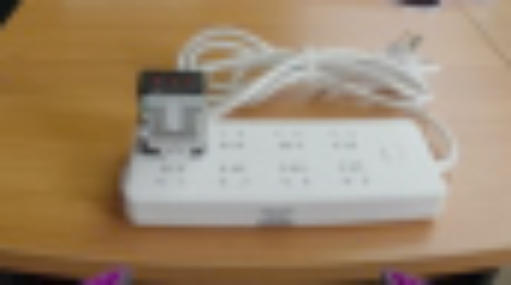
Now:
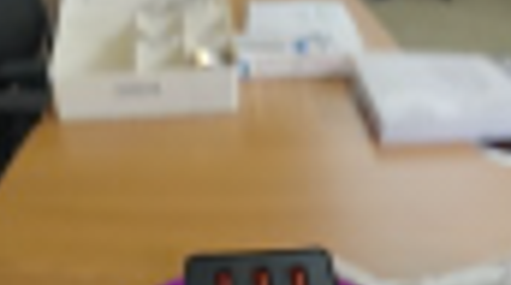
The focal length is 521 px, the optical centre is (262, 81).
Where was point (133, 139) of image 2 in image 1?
out of view
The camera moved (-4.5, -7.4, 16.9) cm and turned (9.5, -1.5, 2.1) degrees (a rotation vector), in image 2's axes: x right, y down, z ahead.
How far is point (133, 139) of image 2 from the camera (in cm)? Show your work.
Match in image 1: out of view, so can't triangulate
Depth ~ 54.3 cm
